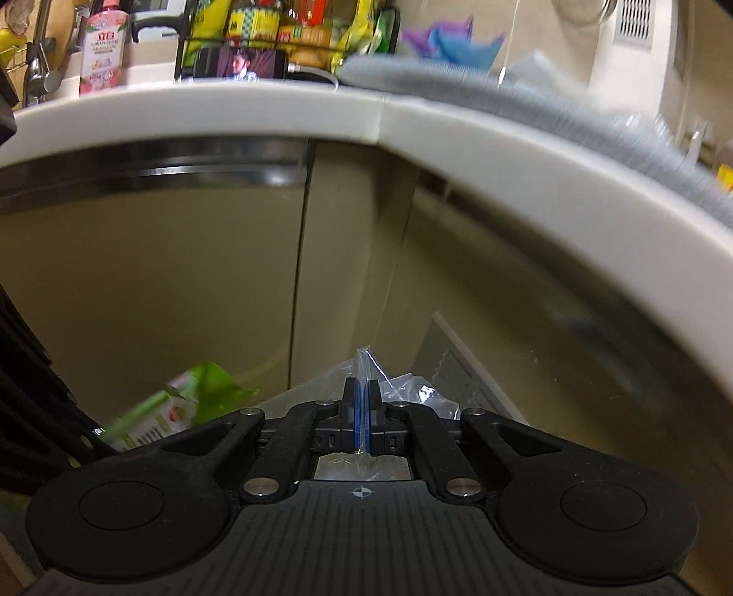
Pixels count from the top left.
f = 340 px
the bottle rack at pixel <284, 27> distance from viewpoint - 47.4 cm
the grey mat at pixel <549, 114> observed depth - 13.5 cm
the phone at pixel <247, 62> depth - 46.7 cm
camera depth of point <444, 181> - 21.8 cm
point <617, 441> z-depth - 12.1 cm
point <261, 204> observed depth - 26.4 cm
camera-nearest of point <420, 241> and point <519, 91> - point <519, 91>
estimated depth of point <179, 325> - 29.5 cm
